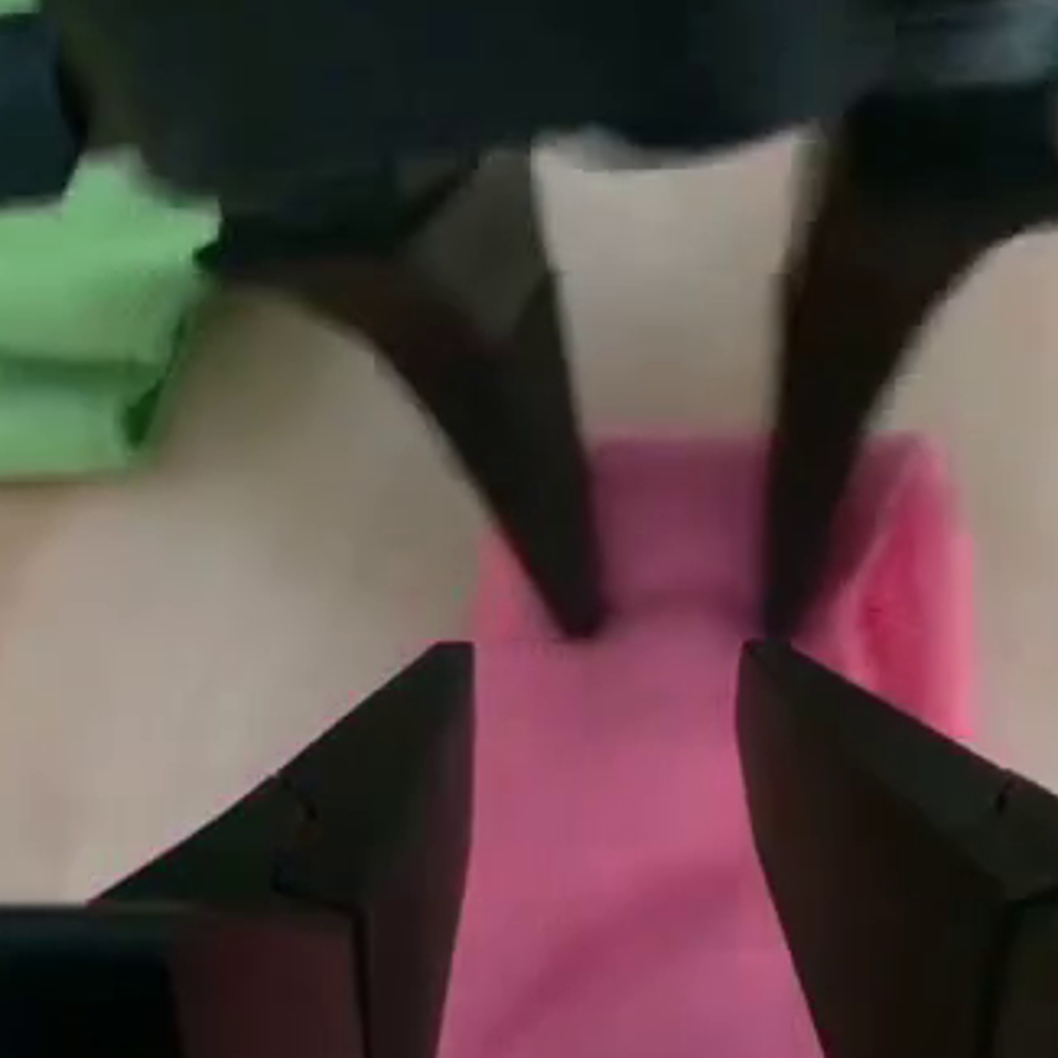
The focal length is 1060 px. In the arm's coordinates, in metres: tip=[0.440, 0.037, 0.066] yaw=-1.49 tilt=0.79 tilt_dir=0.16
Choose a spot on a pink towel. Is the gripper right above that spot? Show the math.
Pink towel: at (711, 789)
Going straight down, the gripper lands at: (625, 789)
Offset right in the image ≈ 0.013 m
Offset up in the image ≈ -0.001 m
Image right, in the arm's axes = (cos(yaw), sin(yaw)) = (cos(-1.49), sin(-1.49)) = (0.081, -0.997)
Image up, in the arm's axes = (-sin(yaw), cos(yaw)) = (0.997, 0.081)
Move = offset right * image right + offset up * image up = 0.013 * (0.081, -0.997) + (-0.001) * (0.997, 0.081) = (0.000, -0.013) m
Goal = tip + move = (0.440, 0.037) + (0.000, -0.013) = (0.440, 0.024) m
Distance to move = sqrt(0.000^2 + (-0.013)^2) = 0.013 m
Lined up (within 0.02 m)? 0.013 < 0.02, so yes
